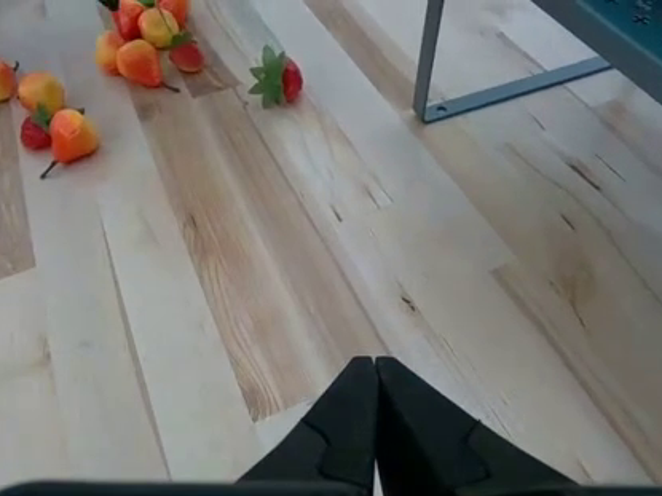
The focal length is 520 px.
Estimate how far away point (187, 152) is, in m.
0.363
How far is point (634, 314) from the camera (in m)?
0.280
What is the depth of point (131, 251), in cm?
31.5
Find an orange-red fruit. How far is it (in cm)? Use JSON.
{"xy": [139, 66], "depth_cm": 39.5}
